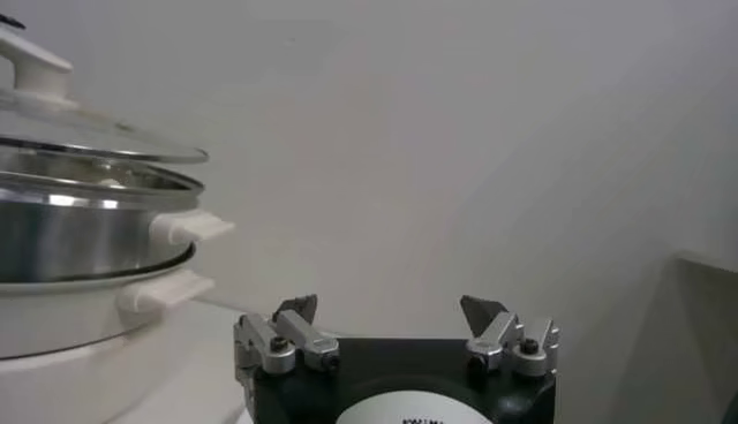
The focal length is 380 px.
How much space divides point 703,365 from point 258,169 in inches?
31.74

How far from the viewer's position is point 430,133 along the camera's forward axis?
23.88 inches

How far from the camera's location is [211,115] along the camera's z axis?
24.58 inches

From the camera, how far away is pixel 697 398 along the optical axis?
62.7 centimetres

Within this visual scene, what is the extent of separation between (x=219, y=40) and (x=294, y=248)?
362mm

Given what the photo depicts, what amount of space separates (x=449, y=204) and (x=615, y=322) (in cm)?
33.8

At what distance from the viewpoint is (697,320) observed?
0.612 m

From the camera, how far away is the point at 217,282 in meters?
0.643

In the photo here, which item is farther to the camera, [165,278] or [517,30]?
[517,30]

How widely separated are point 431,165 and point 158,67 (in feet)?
1.574

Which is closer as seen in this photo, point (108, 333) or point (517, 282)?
point (108, 333)

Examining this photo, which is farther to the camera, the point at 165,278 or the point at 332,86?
the point at 332,86

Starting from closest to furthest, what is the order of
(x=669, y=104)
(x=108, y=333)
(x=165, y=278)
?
1. (x=108, y=333)
2. (x=165, y=278)
3. (x=669, y=104)

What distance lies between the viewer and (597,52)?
57.6 cm

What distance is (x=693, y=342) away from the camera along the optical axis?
2.022 feet

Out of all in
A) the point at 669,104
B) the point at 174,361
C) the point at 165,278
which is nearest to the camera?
the point at 165,278

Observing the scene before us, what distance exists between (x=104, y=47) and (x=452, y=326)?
0.746 meters

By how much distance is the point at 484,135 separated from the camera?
602 millimetres

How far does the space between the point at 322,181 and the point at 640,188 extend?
1.668 ft

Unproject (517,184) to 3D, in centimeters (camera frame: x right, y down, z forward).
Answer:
(23.2, -4.6, 60.6)

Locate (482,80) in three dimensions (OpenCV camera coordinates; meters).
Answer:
(0.172, -0.211, 0.593)

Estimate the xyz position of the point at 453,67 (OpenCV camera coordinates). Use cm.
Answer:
(12.7, -23.1, 59.4)

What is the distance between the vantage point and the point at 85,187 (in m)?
0.259
